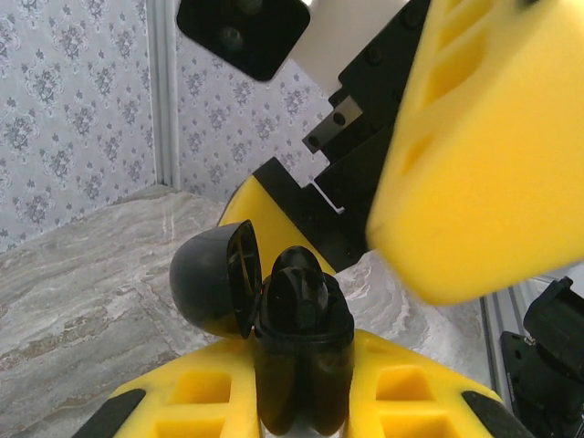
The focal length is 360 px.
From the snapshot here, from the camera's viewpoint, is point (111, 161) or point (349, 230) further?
point (111, 161)

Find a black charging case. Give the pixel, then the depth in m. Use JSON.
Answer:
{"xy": [300, 355], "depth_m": 0.064}

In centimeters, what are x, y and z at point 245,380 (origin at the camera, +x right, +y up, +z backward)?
(-0.9, -2.9, -6.5)

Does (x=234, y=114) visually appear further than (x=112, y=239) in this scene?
Yes

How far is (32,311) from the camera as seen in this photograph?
1.464 ft

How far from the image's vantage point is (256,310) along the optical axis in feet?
0.241

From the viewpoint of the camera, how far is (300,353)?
6.4 cm

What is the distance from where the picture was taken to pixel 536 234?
43 mm

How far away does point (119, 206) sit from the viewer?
28.29 inches

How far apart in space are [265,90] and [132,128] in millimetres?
298

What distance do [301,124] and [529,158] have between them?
2.332ft

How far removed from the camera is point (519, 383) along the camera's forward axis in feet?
1.369

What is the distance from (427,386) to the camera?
0.064m

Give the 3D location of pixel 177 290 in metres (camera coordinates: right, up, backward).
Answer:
(-0.023, -0.014, -0.070)

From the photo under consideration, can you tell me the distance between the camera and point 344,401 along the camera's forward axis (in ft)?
0.223

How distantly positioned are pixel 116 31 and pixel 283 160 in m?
0.397

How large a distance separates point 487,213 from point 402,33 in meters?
0.081

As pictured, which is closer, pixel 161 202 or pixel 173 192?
pixel 161 202
